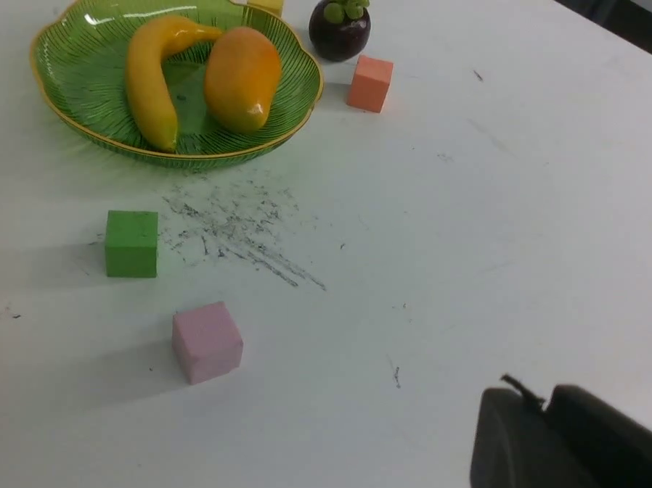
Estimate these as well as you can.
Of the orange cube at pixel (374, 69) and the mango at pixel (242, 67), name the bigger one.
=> the mango
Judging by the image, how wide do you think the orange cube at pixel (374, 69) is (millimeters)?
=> 34 mm
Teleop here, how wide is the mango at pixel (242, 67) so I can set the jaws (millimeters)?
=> 63 mm
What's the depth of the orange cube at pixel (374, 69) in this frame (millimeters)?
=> 638 mm
